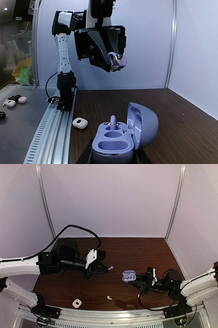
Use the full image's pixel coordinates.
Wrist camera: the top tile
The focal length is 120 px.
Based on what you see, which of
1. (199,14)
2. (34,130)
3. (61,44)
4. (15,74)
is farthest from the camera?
(15,74)

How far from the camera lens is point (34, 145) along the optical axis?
0.860 ft

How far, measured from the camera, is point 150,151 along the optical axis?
0.293 meters

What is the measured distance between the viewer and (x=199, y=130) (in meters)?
0.364

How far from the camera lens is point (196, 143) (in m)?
0.299

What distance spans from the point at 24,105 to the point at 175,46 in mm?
1087

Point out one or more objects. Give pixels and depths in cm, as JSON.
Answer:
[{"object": "case", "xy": [115, 143], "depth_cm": 6.6}]

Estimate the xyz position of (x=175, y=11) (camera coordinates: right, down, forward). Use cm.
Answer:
(53.3, -56.7, 71.8)

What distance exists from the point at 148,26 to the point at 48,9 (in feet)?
2.283

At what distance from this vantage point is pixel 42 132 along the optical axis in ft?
1.071

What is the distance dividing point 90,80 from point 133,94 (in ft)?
0.984

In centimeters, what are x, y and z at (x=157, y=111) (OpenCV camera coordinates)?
(23.2, 14.9, 52.6)

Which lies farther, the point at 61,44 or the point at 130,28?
the point at 130,28

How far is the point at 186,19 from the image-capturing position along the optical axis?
2.106 ft

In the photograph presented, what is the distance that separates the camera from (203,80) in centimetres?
55.5

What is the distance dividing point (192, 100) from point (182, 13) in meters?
0.651

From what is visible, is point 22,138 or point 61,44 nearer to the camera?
point 22,138

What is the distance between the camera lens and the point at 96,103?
56.9 centimetres
